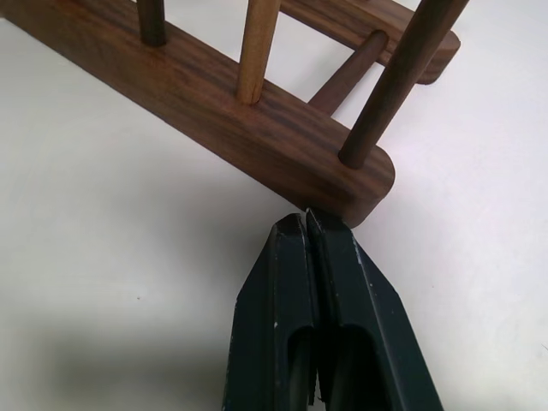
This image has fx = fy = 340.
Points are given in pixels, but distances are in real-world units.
Can you measure the point at (x=139, y=299) to the point at (x=390, y=312)?

Roughly 2.4 in.

Which sits in front relative to the camera, the point at (x=390, y=312) or the point at (x=533, y=393)?

The point at (x=390, y=312).

Estimate the camera's range to the point at (x=124, y=293).

Roughly 3.4 in.

How far is the point at (x=92, y=173) from where the picture was taken?

Roughly 4.0 in.

depth of the point at (x=127, y=168)

Roughly 4.1 in.

Could you work out the distance between the point at (x=92, y=173) and the point at (x=533, y=393)?

Roughly 5.4 in.

Guess how far the point at (x=338, y=266) is from the lens.

Roughly 2.6 in.

What distance separates the point at (x=139, y=299) from the camera?

Roughly 3.4 in.

